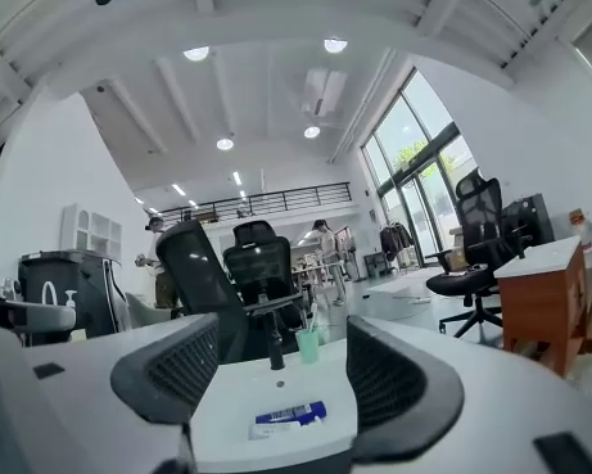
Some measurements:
From the camera's viewpoint, the closer of the spot at pixel (328, 112) and the spot at pixel (342, 392) is the spot at pixel (342, 392).
In this photo, of the spot at pixel (240, 121) and the spot at pixel (235, 395), the more distant one is the spot at pixel (240, 121).
When the spot at pixel (123, 260) and the spot at pixel (290, 148) are compared by camera distance, the farther is the spot at pixel (290, 148).
The depth of the spot at pixel (369, 180) is 583 cm.
